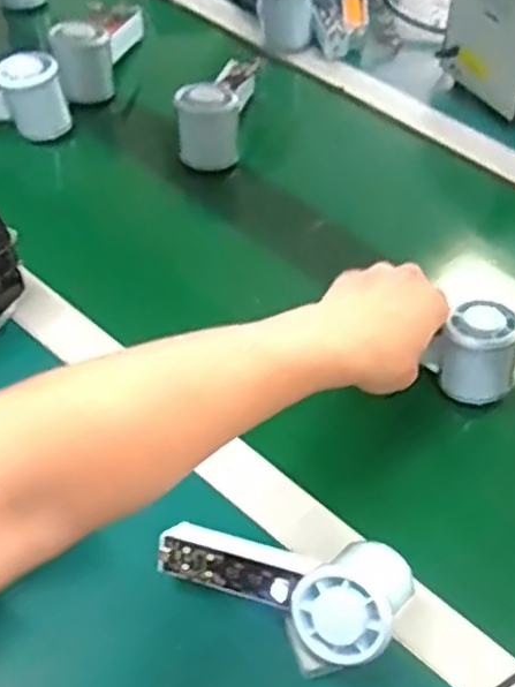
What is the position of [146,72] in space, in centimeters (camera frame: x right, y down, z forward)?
(-12.4, -30.6, 101.9)

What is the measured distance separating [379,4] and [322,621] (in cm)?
78.9

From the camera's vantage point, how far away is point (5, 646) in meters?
0.45

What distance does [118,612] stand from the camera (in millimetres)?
463

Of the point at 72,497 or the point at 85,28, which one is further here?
the point at 85,28

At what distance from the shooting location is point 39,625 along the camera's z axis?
458 mm

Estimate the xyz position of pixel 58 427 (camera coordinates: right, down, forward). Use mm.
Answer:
(-82, 37, 335)

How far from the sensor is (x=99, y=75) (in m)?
0.87

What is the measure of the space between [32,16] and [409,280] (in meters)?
0.70

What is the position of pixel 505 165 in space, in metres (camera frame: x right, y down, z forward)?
(0.253, -0.175, 0.824)

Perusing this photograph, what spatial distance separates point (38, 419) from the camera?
0.33 meters

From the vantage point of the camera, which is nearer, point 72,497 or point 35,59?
point 72,497

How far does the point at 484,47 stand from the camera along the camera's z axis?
2.802 ft

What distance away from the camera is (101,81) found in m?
0.87

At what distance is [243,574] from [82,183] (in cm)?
53.7

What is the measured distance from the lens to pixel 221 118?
77.5 centimetres

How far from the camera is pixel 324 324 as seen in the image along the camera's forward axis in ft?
1.54

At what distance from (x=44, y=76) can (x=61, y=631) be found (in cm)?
54.0

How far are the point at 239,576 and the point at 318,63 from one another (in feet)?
2.20

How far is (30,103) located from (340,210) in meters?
0.45
